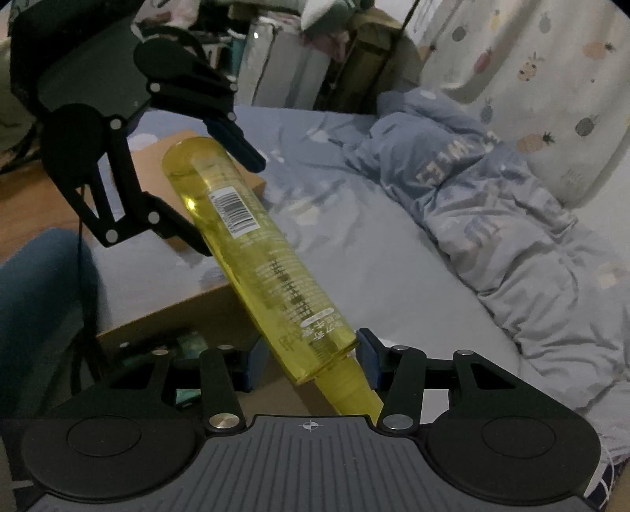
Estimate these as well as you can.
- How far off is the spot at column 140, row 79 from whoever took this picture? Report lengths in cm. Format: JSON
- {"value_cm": 14.0}
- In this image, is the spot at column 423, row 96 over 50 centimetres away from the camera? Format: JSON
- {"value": true}
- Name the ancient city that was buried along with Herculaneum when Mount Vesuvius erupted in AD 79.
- Pompeii.
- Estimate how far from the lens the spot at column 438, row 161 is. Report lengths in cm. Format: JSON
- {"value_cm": 83.4}
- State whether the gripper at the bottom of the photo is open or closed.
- Open, with its fingers apart.
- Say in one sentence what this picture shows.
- A yellow bottle with a barcode label is held between black gripper fingers above a box, with a bed and a rumpled blanket behind it.
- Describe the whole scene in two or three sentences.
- A black gripper is in the foreground, and another black gripper at the upper left is holding a translucent yellow bottle at a slant over a box. Behind them is a bed with a pale grey-blue sheet and a crumpled blanket, next to a light curtain printed with pineapples. Someone's leg in blue fabric seems to be at the left edge, and assorted belongings are piled up at the back.
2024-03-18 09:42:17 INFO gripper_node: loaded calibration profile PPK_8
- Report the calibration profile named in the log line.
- The calibration profile is PPK_8.
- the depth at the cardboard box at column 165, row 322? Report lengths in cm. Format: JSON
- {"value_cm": 39.2}
